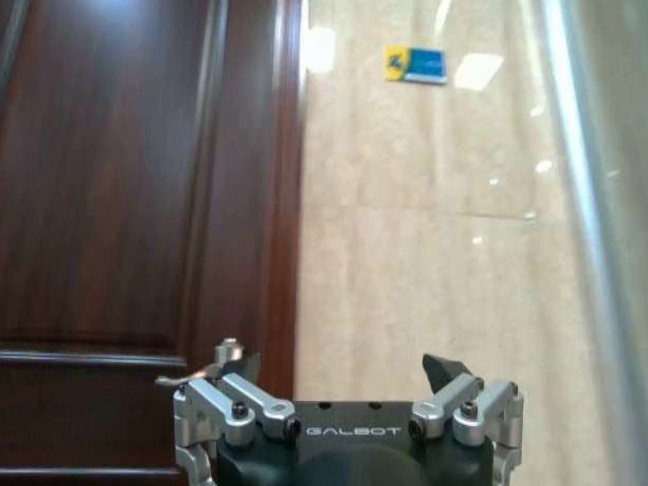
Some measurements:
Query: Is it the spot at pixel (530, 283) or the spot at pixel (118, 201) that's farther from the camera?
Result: the spot at pixel (118, 201)
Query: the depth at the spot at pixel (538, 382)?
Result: 53.9 centimeters
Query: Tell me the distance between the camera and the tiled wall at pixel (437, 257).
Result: 57.9 centimeters
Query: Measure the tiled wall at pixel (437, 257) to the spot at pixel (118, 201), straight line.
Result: 61.5 centimeters
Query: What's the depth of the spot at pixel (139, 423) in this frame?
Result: 58.9 centimeters
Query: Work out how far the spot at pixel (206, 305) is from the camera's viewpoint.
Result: 63.9 centimeters
